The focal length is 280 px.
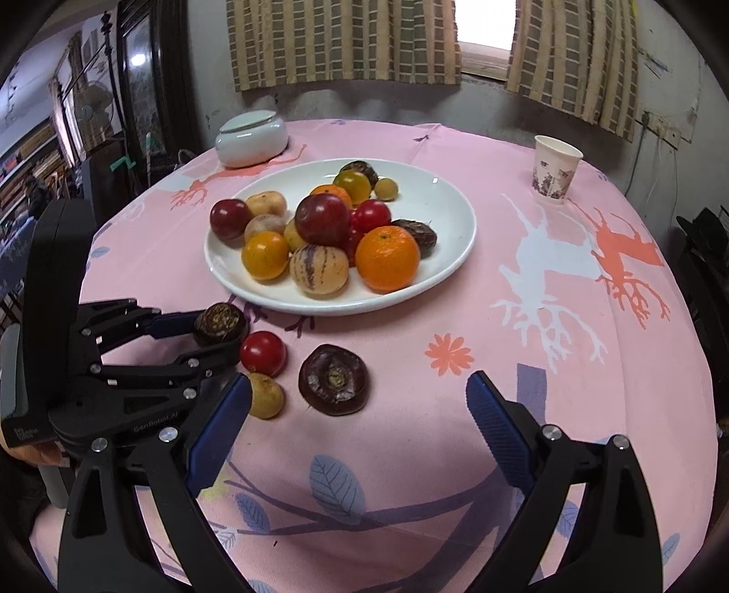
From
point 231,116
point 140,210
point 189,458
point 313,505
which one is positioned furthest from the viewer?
point 231,116

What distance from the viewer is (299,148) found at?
44.6 centimetres

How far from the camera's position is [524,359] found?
17.1 cm

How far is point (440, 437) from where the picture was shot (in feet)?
0.474

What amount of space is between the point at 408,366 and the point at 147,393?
154 mm

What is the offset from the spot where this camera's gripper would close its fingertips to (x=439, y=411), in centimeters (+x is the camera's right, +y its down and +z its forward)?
(4.6, 3.2, 2.6)

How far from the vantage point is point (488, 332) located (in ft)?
0.622

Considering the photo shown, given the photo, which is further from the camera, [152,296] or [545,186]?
[545,186]

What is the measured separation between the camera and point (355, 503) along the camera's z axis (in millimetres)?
122

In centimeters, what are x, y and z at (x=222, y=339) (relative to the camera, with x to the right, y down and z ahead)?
(-9.6, 2.9, 17.6)

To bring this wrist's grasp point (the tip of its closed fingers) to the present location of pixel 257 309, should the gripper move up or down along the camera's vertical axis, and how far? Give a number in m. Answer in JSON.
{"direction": "up", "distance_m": 0.028}

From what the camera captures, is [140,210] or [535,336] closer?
[535,336]

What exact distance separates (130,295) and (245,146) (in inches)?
12.17

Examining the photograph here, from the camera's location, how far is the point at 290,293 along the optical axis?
0.701ft

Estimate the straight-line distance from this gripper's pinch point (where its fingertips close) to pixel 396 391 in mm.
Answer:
48

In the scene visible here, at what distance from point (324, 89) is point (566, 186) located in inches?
39.48

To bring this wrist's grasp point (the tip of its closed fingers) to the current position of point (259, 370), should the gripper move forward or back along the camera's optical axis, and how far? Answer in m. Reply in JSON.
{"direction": "forward", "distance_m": 0.032}

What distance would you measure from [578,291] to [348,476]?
9.60 inches

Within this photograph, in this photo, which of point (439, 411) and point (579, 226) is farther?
point (579, 226)

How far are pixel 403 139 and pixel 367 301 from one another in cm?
41.0

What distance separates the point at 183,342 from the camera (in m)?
0.195

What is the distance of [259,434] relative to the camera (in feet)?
0.491

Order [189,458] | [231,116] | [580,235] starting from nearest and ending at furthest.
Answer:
1. [189,458]
2. [580,235]
3. [231,116]

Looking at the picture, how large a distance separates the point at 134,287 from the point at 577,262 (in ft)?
1.586

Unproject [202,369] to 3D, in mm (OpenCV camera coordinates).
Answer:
(-95, 43, 146)

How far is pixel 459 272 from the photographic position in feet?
0.760

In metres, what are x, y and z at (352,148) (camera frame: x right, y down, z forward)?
(-0.014, -0.250, 0.424)
